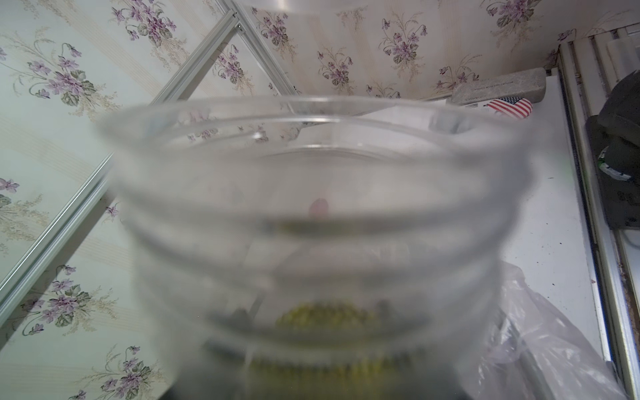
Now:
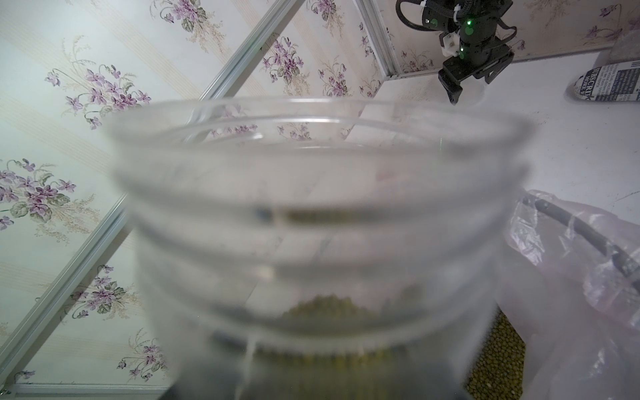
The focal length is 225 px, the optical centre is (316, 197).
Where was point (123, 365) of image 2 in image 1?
out of view
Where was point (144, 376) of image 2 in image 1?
out of view
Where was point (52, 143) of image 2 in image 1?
out of view
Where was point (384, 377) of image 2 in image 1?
on the gripper
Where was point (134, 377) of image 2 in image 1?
out of view
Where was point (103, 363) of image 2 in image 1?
out of view
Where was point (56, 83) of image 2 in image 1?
out of view
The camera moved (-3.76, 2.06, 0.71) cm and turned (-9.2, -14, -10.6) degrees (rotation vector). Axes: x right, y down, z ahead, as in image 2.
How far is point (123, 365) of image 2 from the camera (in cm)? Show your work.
Same point in image 1: out of view, so can't triangulate
Depth ≈ 52.7 cm
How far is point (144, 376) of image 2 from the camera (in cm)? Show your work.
Same point in image 1: out of view, so can't triangulate
Depth ≈ 55.8 cm
